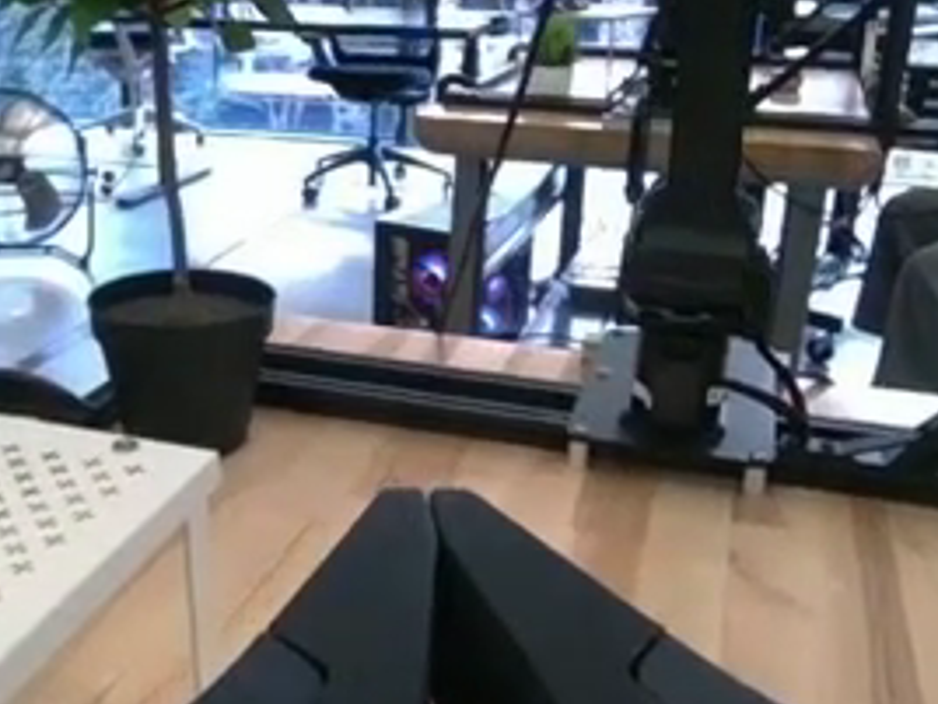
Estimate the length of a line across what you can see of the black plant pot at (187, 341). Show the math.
Actual span: about 10.5 cm
Edge pixels: (100, 337), (258, 369)
Span in the image = sqrt((258 - 100)^2 + (369 - 337)^2) = 161 px
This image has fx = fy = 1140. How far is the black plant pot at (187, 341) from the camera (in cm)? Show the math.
Depth = focal length * actual span / span in the image = 1140 * 10.5 / 161 = 74.3 cm
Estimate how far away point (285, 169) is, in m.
5.04
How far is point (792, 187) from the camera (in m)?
2.06
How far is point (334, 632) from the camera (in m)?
0.07
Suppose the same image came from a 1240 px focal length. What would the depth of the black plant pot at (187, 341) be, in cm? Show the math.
Depth = focal length * actual span / span in the image = 1240 * 10.5 / 161 = 80.9 cm
